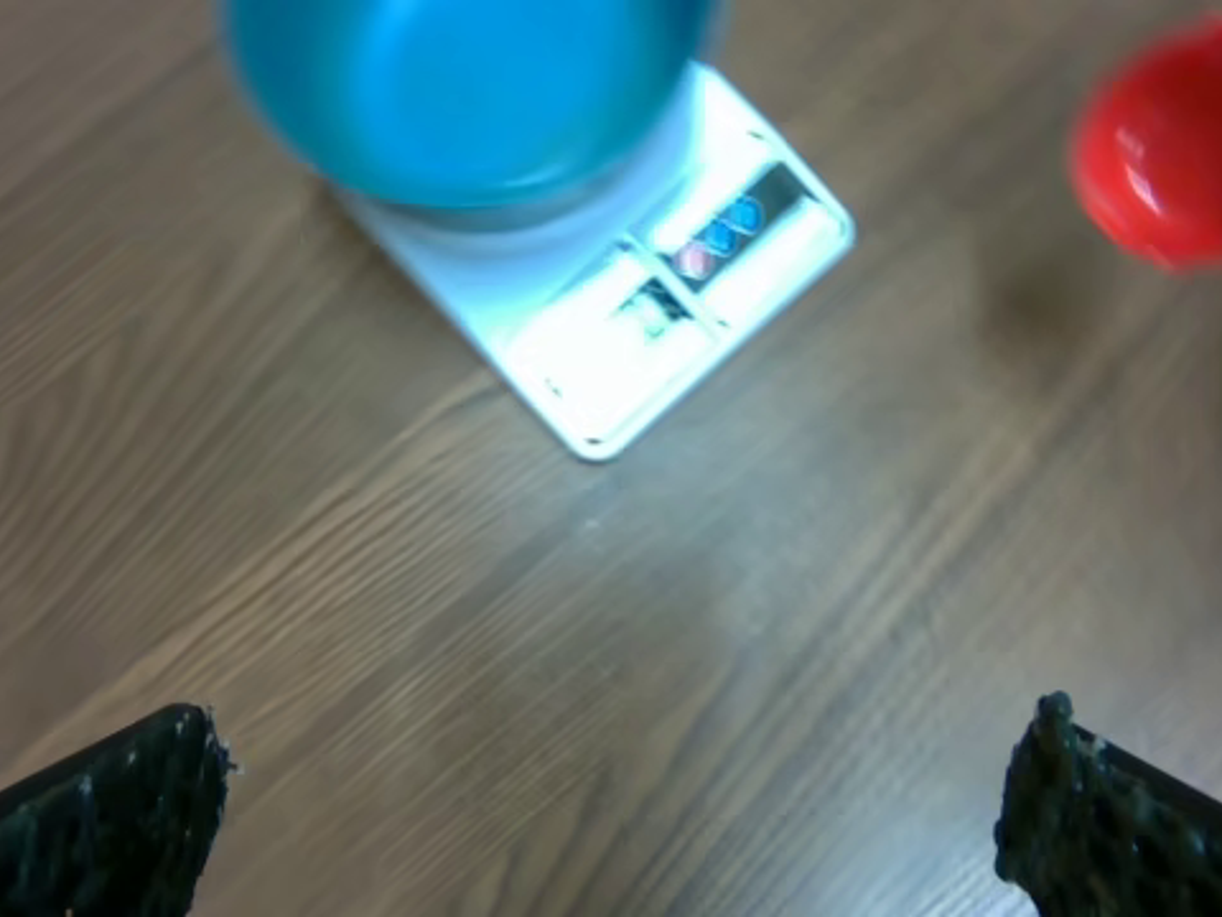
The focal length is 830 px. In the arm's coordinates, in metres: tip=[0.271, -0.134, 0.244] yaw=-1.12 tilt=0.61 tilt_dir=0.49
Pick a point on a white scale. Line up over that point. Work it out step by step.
White scale: pixel (604, 301)
Going straight down, the gripper lands at: (641, 635)
Error right in the image ≈ -0.016 m
Error up in the image ≈ 0.135 m
Image right, in the arm's axes = (cos(yaw), sin(yaw)) = (cos(-1.12), sin(-1.12)) = (0.436, -0.900)
Image up, in the arm's axes = (-sin(yaw), cos(yaw)) = (0.900, 0.436)
Move = error right × image right + error up × image up = -0.016 × (0.436, -0.900) + 0.135 × (0.900, 0.436) = (0.115, 0.073) m
Goal = tip + move = (0.271, -0.134) + (0.115, 0.073) = (0.386, -0.061) m
Distance to move = √(0.115² + 0.073²) = 0.136 m
Lined up before moving (within 0.02 m)? 0.136 ≥ 0.02, so no
